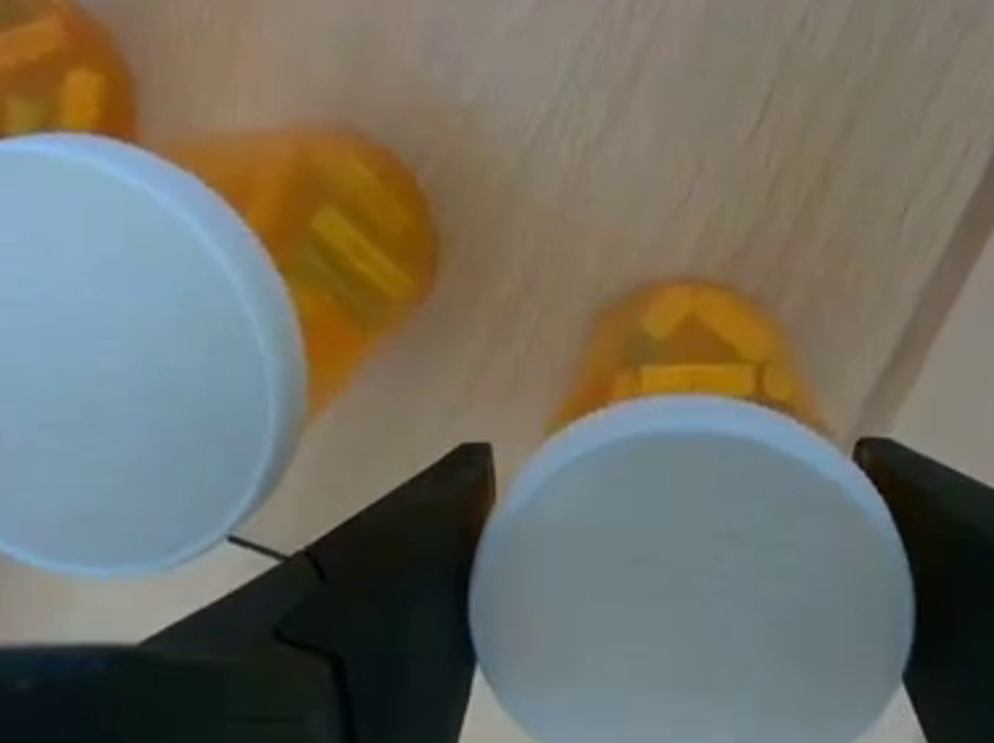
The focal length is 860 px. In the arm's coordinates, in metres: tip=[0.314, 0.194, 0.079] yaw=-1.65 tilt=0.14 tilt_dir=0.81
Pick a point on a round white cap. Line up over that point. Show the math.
Round white cap: pixel (694, 596)
Where the gripper would land: (672, 481)
Offset right in the picture ~ 0.003 m
Offset up in the picture ~ 0.000 m
Picture right, in the arm's axes = (cos(yaw), sin(yaw)) = (cos(-1.65), sin(-1.65)) = (-0.079, -0.997)
Picture up, in the arm's axes = (-sin(yaw), cos(yaw)) = (0.997, -0.079)
Move = offset right * picture right + offset up * picture up = 0.003 * (-0.079, -0.997) + 0.000 * (0.997, -0.079) = (0.000, -0.003) m
Goal = tip + move = (0.314, 0.194) + (0.000, -0.003) = (0.314, 0.191) m
Distance to move = sqrt(0.000**2 + (-0.003)**2) = 0.003 m
Lined up already (within 0.02 m)? 0.003 < 0.02, so yes
